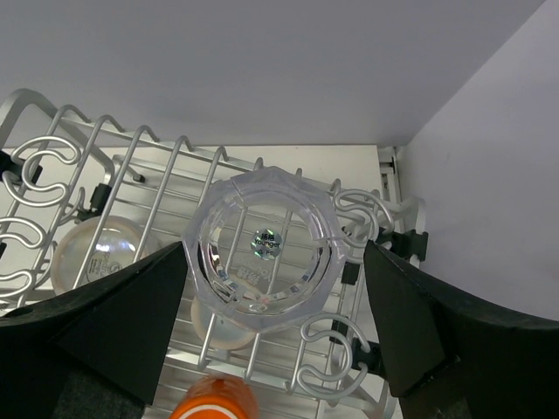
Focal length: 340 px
[request] Lateral offset, tool tip to the dish rack @ <323, 377>? (in centimeters)
[reply] right by 2.8
[request] My fingers vs the orange mug @ <222, 396>: how far apart, left to right? (in centimeters)
[reply] left by 5.2
[request] Find the depth of the orange mug @ <222, 396>. (in centimeters)
[reply] 30.6
[request] How far off is the dish rack @ <323, 377> from whoever took this picture? (in centimeters)
[reply] 20.3
